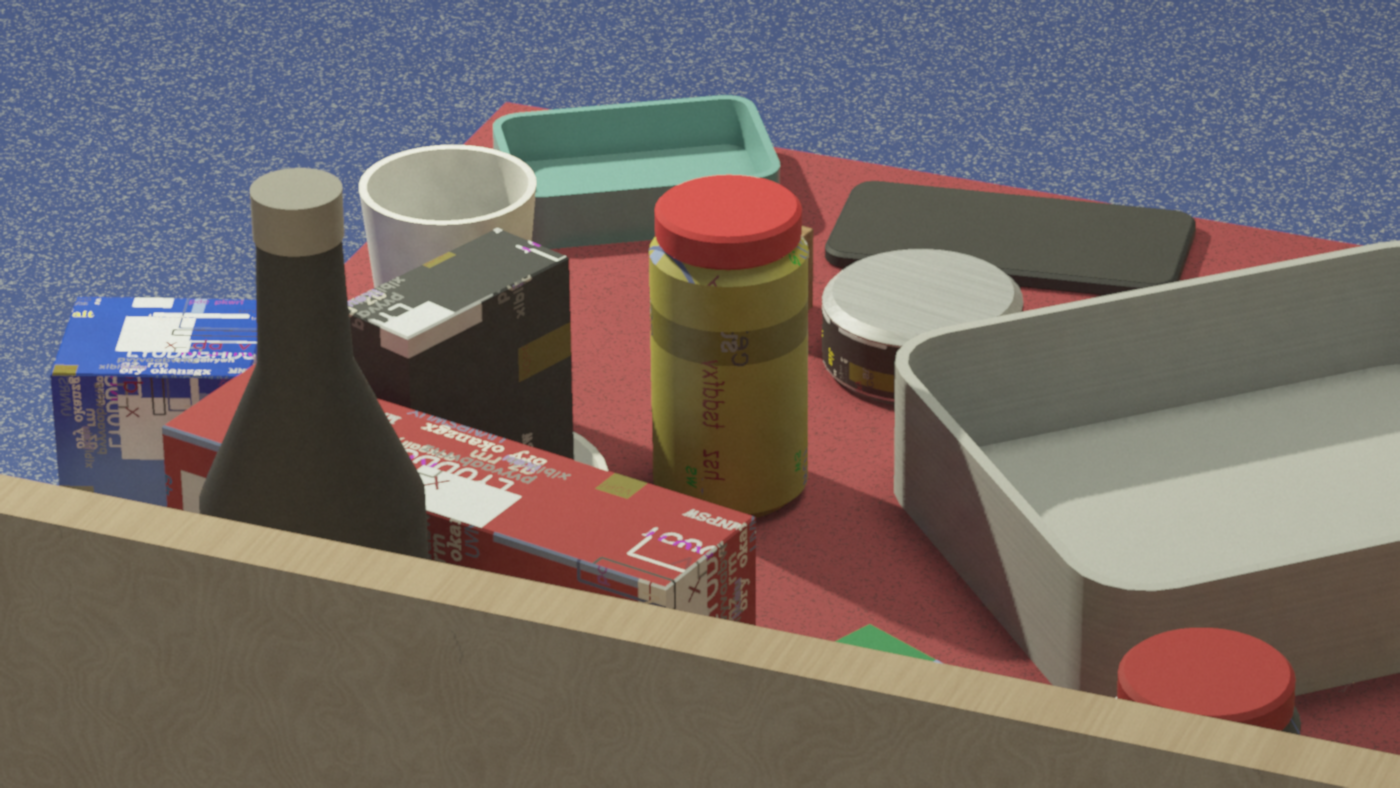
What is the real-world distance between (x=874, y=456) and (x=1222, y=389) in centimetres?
15.3

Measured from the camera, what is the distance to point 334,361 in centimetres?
167.2

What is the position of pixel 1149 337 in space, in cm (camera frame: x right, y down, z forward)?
(18.6, -2.3, 211.3)

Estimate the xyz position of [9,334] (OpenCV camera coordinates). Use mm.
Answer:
(-540, -47, 3993)

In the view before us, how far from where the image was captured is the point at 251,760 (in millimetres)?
1496

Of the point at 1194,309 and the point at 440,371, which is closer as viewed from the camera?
the point at 440,371

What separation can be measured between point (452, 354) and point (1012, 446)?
337 millimetres

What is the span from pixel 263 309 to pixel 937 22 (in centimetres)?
285.8

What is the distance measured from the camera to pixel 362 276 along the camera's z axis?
2.252m

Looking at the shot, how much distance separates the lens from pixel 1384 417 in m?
2.125

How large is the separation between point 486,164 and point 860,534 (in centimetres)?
22.4

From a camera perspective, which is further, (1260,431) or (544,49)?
(544,49)

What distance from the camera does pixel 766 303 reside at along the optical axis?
79.19 inches

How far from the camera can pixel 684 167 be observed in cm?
233.7

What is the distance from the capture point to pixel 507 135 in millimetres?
2333

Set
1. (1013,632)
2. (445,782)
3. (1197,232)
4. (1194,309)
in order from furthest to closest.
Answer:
(1197,232)
(1194,309)
(1013,632)
(445,782)

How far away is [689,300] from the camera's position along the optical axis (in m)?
2.011
